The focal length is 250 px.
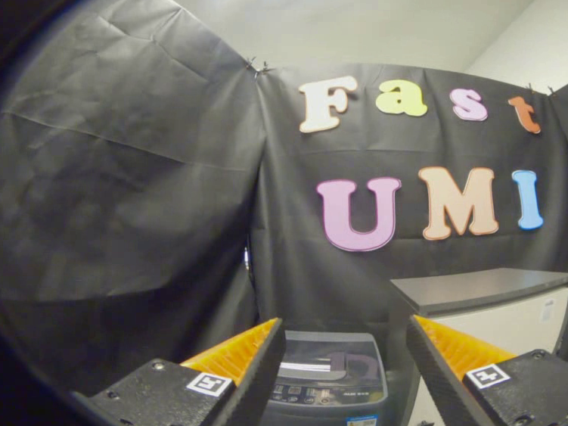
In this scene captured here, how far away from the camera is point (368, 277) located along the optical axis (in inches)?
27.37

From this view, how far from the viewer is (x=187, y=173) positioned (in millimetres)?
617

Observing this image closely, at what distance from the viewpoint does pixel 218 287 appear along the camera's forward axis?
71.9 cm

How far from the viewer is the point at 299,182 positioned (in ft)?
2.607

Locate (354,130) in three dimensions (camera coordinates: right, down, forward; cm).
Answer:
(22.4, -32.4, 77.5)

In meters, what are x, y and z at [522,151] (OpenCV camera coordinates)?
(0.925, -0.307, 0.615)

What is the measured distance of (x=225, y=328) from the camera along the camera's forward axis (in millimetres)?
697

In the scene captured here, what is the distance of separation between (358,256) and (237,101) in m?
0.754

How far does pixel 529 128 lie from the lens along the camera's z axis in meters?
0.621

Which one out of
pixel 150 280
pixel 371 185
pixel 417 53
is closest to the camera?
pixel 150 280

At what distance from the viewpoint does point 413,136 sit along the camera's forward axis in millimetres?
724

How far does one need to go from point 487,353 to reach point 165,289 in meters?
0.591

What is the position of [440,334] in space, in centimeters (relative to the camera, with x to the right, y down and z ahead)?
(7.5, 7.2, 9.2)

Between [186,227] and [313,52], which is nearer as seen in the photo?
[186,227]

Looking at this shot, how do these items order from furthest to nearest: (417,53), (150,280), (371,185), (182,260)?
(417,53) > (371,185) > (182,260) > (150,280)

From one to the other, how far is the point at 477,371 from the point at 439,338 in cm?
4.3

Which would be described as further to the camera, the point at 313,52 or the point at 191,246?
the point at 313,52

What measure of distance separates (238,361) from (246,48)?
6.492 feet

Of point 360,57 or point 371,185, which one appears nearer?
point 371,185

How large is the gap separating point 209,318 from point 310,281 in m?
0.347

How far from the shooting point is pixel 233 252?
0.798 meters

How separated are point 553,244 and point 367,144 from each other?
2.893 feet

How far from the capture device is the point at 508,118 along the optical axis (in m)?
0.653
